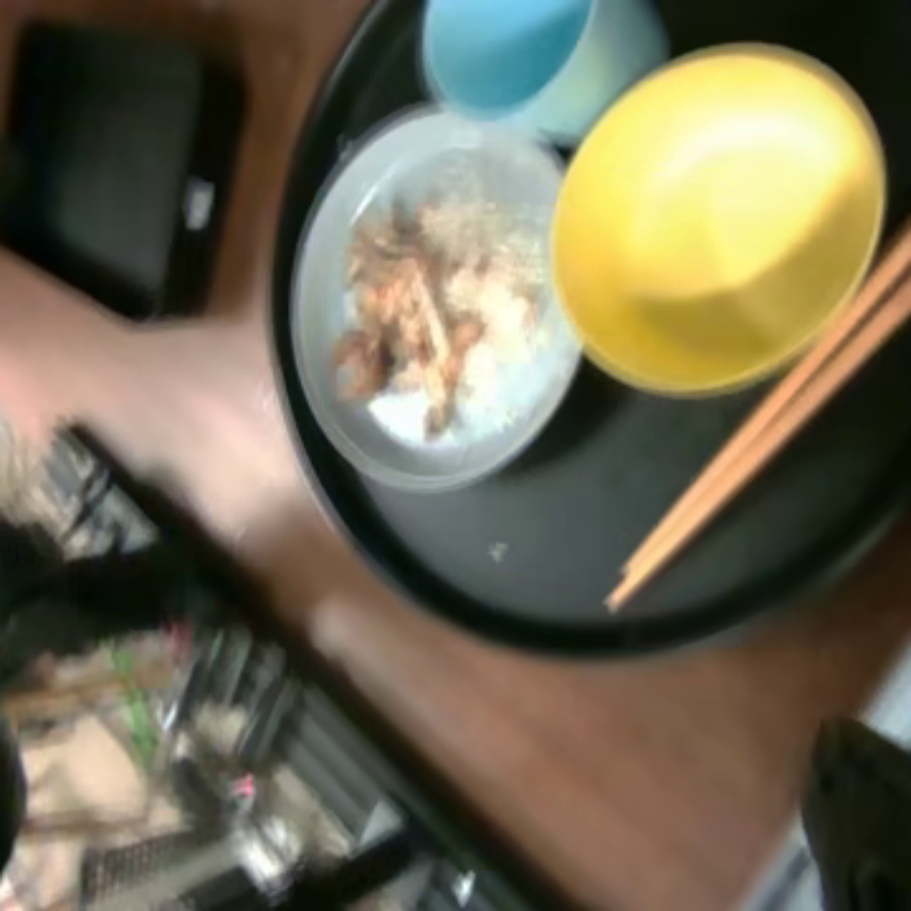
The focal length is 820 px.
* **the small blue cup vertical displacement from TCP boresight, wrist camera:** up 7.7 cm
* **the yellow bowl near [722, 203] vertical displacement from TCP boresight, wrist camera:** up 2.6 cm
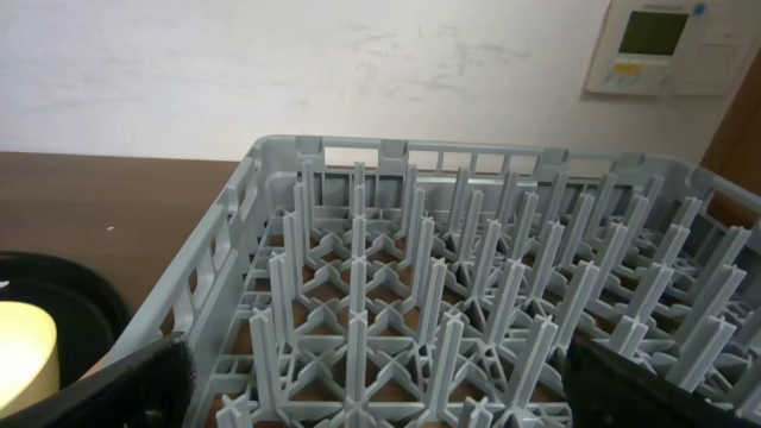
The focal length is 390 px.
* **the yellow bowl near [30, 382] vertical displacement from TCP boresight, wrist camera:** down 10.2 cm
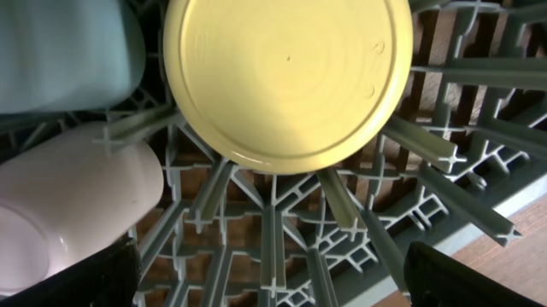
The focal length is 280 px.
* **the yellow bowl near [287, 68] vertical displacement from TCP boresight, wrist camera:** up 5.6 cm
